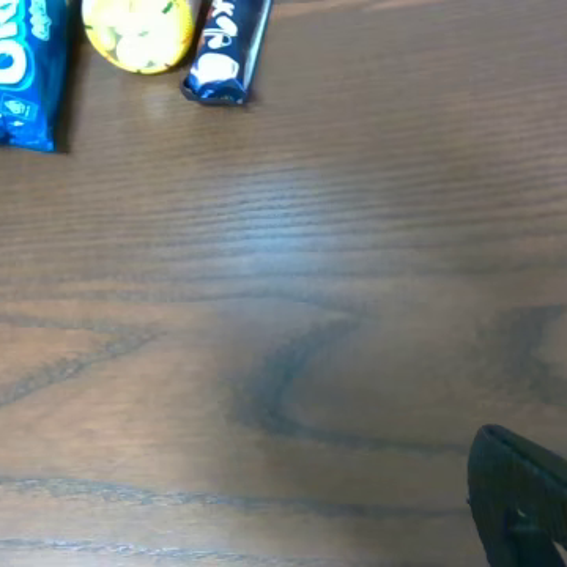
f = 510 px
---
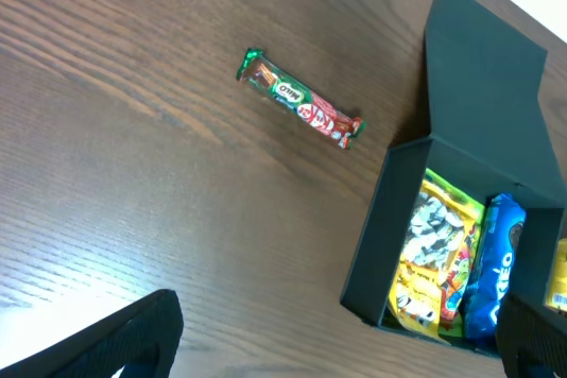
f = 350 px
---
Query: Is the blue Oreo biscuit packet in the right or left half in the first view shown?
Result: left
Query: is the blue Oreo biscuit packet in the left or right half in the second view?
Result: right
